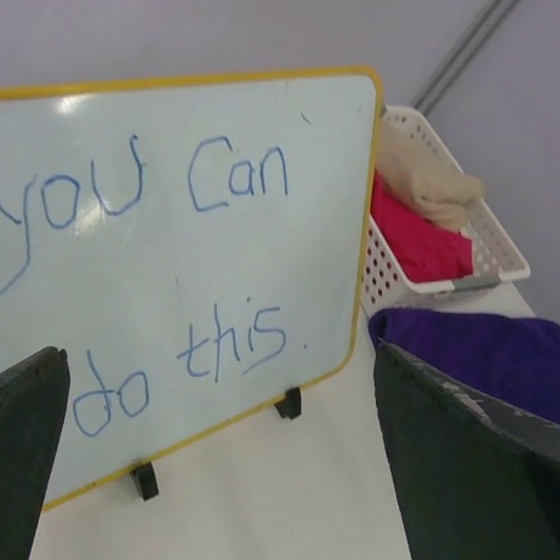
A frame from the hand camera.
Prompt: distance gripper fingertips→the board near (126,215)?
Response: approx. 0.19 m

